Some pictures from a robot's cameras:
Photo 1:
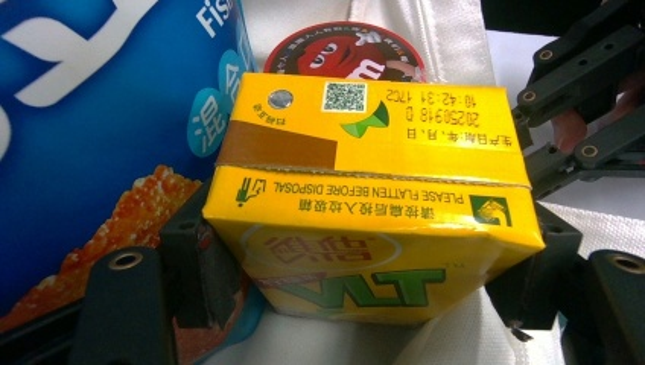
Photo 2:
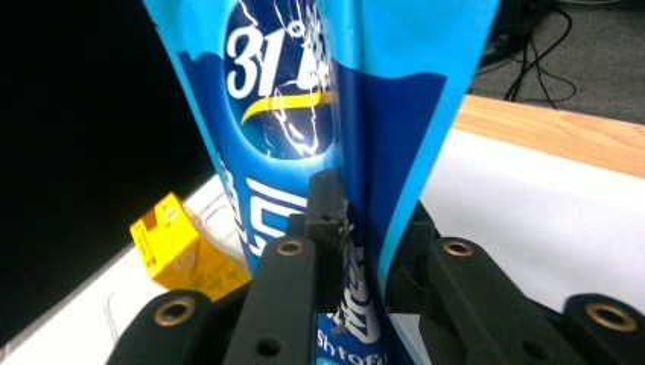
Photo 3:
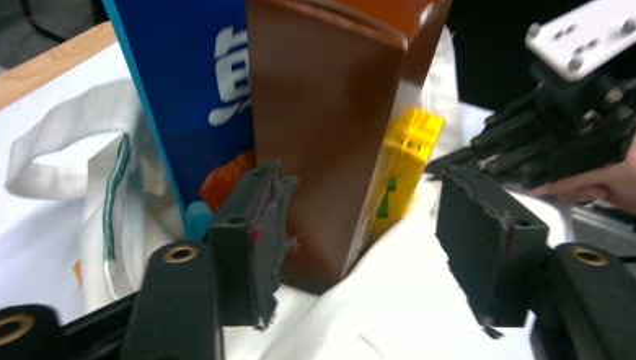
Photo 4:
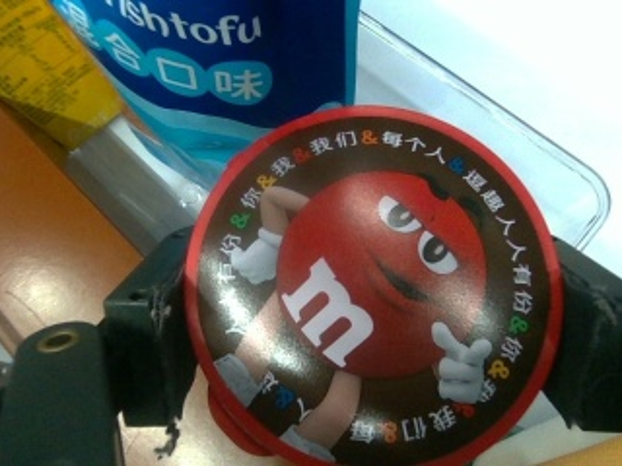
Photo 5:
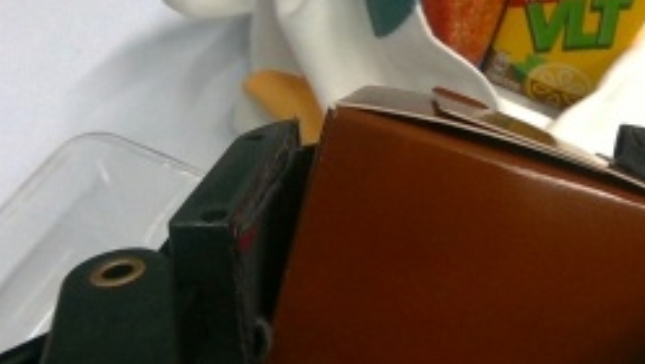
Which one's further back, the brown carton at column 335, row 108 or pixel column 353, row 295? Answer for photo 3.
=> Between the brown carton at column 335, row 108 and pixel column 353, row 295, the object deeper in the scene is pixel column 353, row 295.
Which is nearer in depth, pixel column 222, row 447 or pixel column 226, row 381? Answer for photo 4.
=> When pixel column 222, row 447 and pixel column 226, row 381 are compared by distance to the camera, the closer is pixel column 226, row 381.
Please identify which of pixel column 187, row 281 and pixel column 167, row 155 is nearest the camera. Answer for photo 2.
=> For pixel column 187, row 281 versus pixel column 167, row 155, closer to the camera is pixel column 187, row 281.
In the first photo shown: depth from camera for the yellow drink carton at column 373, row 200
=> Along the camera's viewing axis, the yellow drink carton at column 373, row 200 is 62 mm out.
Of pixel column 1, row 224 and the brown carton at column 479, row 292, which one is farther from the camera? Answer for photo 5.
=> Between the brown carton at column 479, row 292 and pixel column 1, row 224, the object deeper in the scene is pixel column 1, row 224.
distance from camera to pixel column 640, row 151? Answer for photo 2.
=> Pixel column 640, row 151 is at a depth of 278 mm.
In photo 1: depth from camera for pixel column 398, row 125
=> Pixel column 398, row 125 sits 69 mm from the camera.
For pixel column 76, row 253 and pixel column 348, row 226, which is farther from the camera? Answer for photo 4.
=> Of pixel column 76, row 253 and pixel column 348, row 226, the more distant from the viewpoint is pixel column 76, row 253.
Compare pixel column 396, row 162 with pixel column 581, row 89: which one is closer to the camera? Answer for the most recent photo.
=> Of pixel column 581, row 89 and pixel column 396, row 162, the one nearer the lens is pixel column 396, row 162.
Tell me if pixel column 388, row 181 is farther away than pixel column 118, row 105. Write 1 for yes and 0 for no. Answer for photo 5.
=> 0
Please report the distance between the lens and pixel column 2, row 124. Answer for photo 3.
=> Pixel column 2, row 124 lies at roughly 317 mm from the camera.
